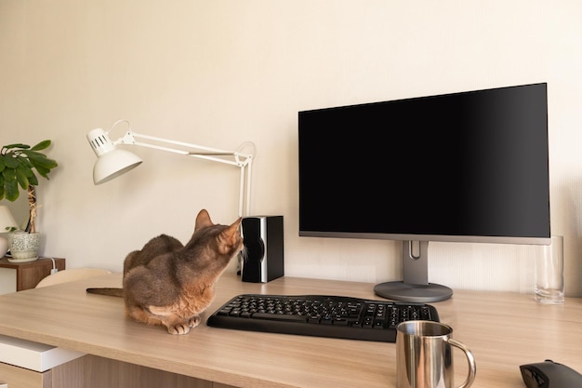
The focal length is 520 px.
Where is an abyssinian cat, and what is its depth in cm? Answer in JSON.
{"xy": [178, 274], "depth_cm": 98.1}
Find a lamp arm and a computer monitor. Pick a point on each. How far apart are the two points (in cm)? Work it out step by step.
Lamp arm: pixel (200, 153), depth ≈ 152.2 cm
Computer monitor: pixel (429, 174), depth ≈ 118.4 cm
Offset in the image plane ≈ 58.8 cm
Depth offset = 152.2 - 118.4 = 33.8 cm
Total distance = √(offset in the image plane² + depth offset²) = √(58.8² + 33.8²) = 67.8 cm
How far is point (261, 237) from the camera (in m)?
1.38
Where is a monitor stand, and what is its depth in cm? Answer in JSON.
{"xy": [414, 278], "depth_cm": 125.9}
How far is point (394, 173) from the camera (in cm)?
121.8
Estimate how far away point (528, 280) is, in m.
1.22
